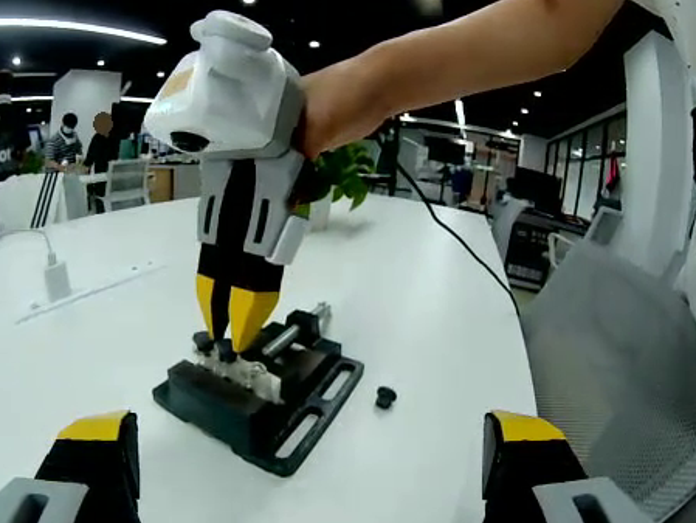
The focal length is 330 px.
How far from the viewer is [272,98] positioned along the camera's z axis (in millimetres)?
154

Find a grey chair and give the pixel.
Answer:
(633,351)

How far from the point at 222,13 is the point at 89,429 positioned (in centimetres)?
17.8

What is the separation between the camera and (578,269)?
38.7 cm

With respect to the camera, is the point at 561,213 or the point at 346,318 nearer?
the point at 346,318

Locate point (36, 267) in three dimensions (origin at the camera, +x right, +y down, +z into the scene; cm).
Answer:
(-57.6, 0.2, 40.5)

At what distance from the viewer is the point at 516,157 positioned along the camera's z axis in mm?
5878

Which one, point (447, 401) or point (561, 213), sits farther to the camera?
point (561, 213)

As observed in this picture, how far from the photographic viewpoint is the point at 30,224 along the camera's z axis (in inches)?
25.95

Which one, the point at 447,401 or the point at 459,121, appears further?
the point at 459,121

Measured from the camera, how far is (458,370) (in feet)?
1.081

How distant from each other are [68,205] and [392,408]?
119.4cm

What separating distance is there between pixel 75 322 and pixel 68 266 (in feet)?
0.780

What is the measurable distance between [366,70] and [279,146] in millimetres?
78

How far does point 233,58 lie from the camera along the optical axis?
127 mm

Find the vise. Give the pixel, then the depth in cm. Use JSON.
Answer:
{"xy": [262, 401], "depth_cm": 19.1}

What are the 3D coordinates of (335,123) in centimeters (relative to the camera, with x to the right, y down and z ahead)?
(-0.6, -8.4, 18.8)

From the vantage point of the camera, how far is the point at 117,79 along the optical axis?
4276mm

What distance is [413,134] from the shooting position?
6029 mm
